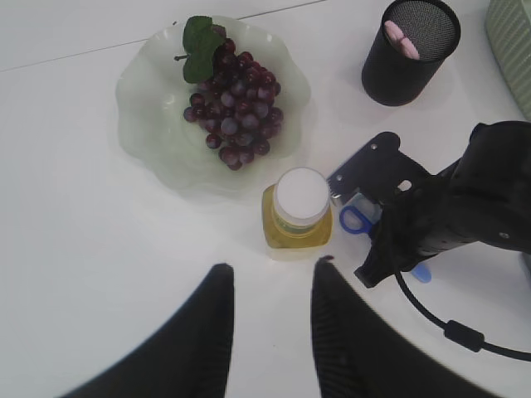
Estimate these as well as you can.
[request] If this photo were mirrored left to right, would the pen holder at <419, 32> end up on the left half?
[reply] yes
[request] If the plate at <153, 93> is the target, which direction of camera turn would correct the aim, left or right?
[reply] left
